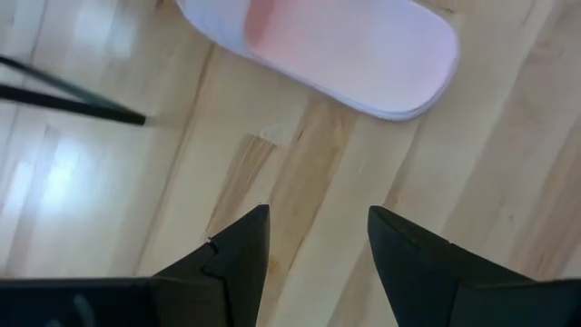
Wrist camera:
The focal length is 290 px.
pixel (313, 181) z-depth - 9.5 inches
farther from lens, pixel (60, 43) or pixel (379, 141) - Pixel (60, 43)
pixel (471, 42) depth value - 8.2 inches
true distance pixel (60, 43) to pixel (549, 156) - 17.8 inches
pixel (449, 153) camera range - 8.4 inches
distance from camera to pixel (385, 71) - 7.9 inches
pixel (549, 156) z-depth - 7.8 inches
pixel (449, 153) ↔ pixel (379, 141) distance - 2.0 inches
